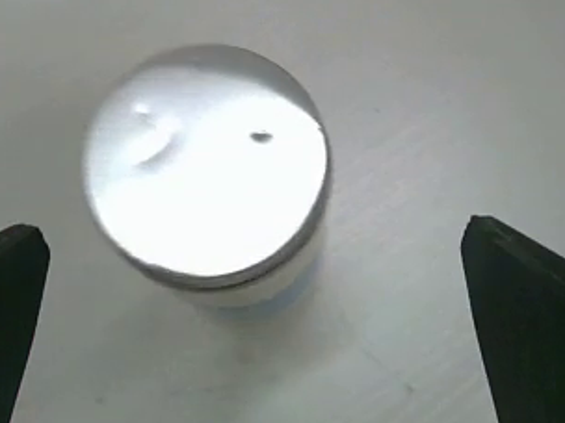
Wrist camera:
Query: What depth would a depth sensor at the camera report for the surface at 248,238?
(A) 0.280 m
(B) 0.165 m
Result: B
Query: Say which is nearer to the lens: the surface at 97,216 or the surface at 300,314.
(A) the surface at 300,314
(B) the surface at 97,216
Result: B
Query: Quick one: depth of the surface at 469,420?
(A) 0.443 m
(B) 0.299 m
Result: B
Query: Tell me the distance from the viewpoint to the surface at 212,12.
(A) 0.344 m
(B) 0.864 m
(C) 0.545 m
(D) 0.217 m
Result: A
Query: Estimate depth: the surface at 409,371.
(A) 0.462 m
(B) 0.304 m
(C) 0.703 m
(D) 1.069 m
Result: B
